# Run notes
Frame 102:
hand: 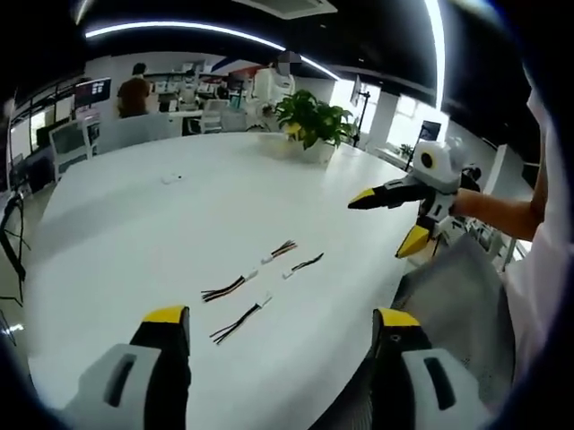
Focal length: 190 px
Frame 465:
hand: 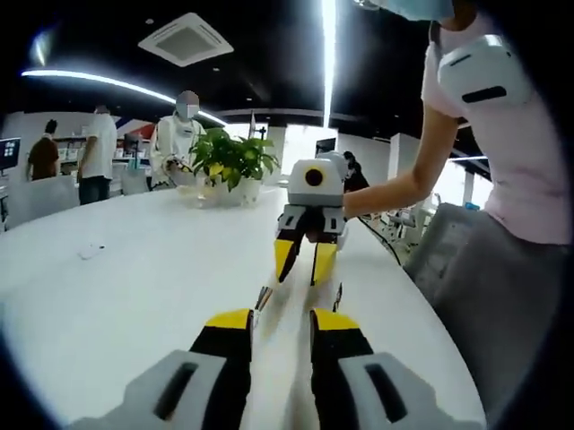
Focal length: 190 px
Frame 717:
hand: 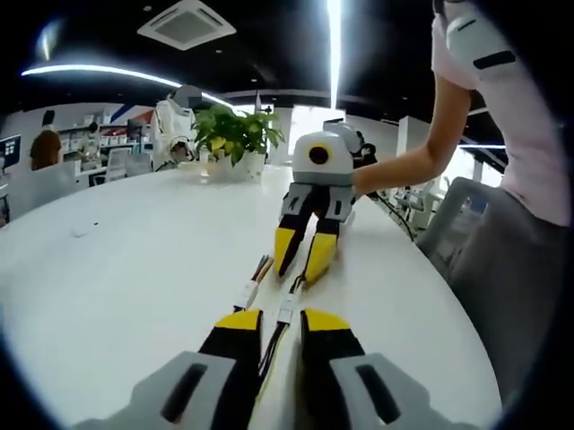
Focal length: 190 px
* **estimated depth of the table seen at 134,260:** 171 mm
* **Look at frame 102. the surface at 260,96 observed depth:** 1289 mm
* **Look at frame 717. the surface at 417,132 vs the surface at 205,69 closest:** the surface at 205,69
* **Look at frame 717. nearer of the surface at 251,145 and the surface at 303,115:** the surface at 251,145
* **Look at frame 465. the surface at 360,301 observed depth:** 230 mm
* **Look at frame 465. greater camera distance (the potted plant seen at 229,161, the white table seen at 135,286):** the potted plant
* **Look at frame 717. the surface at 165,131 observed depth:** 1068 mm
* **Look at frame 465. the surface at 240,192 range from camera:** 719 mm
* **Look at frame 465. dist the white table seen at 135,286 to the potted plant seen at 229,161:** 571 mm
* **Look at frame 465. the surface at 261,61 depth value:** 2312 mm
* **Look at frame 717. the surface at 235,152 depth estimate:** 616 mm
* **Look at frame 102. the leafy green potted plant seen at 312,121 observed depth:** 689 mm
